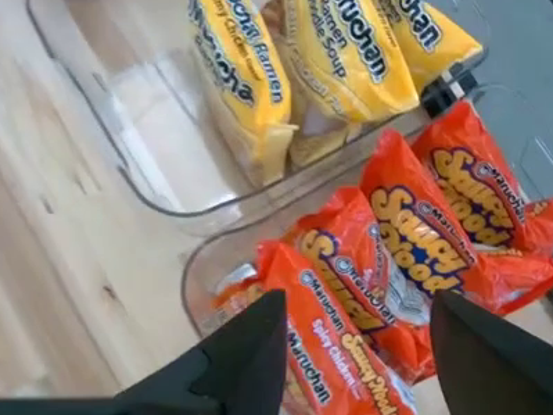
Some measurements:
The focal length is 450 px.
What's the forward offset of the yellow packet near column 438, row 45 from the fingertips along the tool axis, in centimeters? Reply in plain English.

Ignoring sideways offset, the yellow packet near column 438, row 45 is ahead of the fingertips along the gripper's axis by 22.3 cm.

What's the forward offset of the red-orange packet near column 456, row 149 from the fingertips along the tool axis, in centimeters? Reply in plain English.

Ignoring sideways offset, the red-orange packet near column 456, row 149 is ahead of the fingertips along the gripper's axis by 19.3 cm.

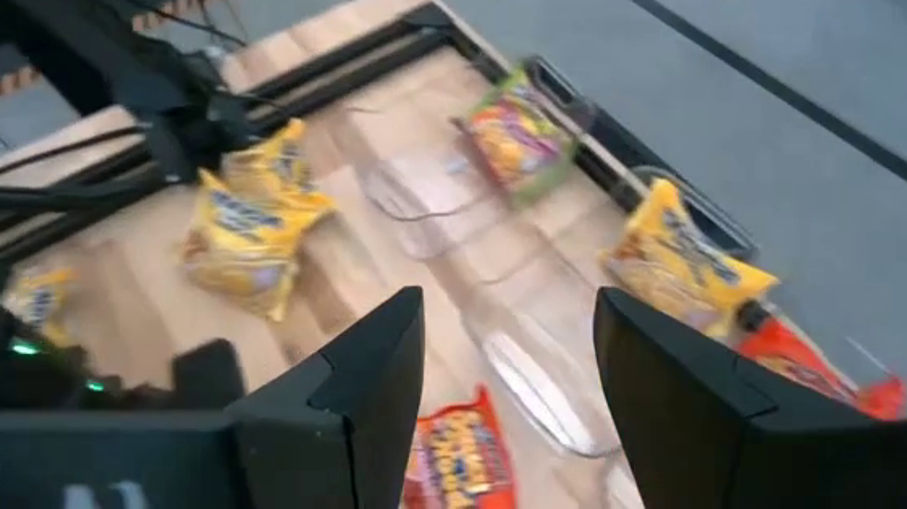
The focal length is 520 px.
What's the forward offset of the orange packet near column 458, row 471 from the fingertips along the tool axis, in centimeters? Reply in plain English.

Ignoring sideways offset, the orange packet near column 458, row 471 is ahead of the fingertips along the gripper's axis by 23.8 cm.

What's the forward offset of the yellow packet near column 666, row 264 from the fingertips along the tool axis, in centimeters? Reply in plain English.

Ignoring sideways offset, the yellow packet near column 666, row 264 is ahead of the fingertips along the gripper's axis by 35.9 cm.

